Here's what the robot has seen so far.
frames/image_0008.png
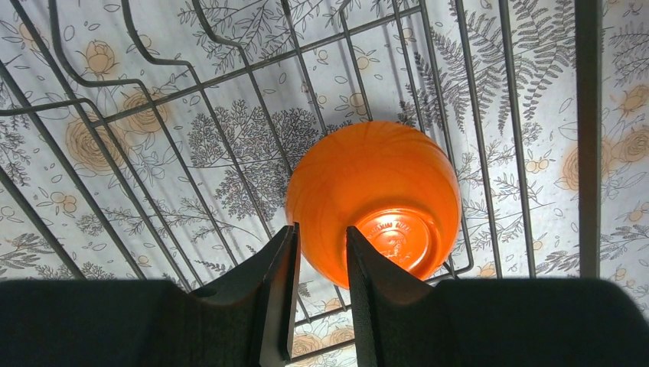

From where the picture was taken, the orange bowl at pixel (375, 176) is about 177 millimetres away.
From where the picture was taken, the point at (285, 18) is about 204 millimetres away.
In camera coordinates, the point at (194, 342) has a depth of 42 millimetres.
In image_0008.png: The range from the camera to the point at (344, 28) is 209 millimetres.
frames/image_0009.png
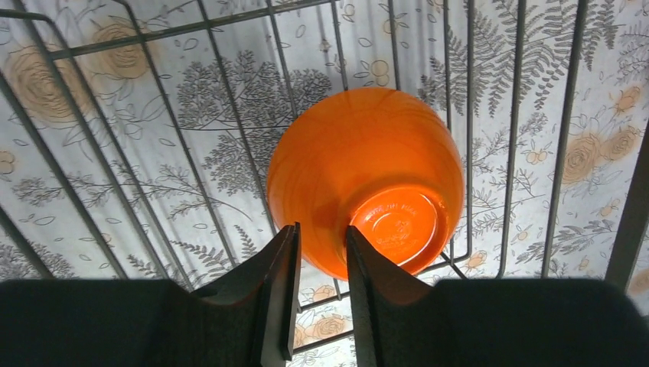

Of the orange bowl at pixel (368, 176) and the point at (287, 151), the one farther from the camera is the point at (287, 151).
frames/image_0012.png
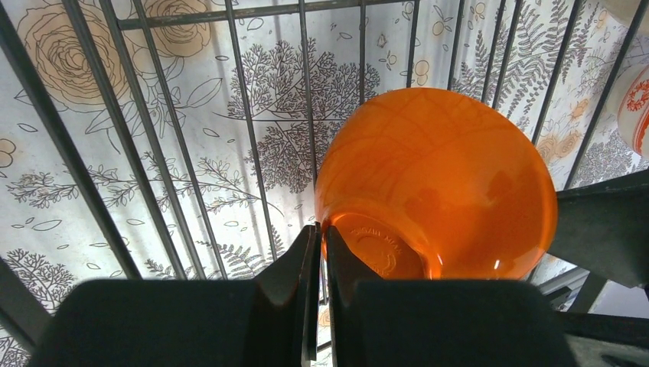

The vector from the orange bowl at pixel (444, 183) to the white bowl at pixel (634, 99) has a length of 294 millimetres.
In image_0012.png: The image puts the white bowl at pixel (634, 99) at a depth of 290 millimetres.
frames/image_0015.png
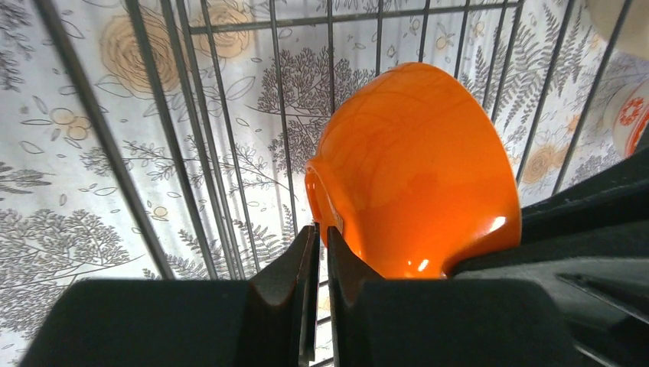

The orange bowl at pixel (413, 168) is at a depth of 118 millimetres.
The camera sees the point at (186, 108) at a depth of 184 millimetres.
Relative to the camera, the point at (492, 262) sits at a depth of 113 millimetres.
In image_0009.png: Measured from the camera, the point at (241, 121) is 196 millimetres away.
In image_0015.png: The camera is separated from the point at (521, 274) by 110 millimetres.
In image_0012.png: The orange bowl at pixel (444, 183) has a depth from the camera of 123 millimetres.
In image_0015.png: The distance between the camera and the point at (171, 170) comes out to 197 millimetres.
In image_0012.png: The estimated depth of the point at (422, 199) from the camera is 125 millimetres.
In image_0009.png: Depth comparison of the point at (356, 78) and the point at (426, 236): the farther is the point at (356, 78).
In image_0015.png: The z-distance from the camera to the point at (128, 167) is 187 millimetres.
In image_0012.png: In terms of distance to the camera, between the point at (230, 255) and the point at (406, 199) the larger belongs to the point at (230, 255).
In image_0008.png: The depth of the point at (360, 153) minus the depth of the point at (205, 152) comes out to -44 millimetres.
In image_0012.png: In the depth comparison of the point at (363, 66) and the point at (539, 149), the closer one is the point at (363, 66).
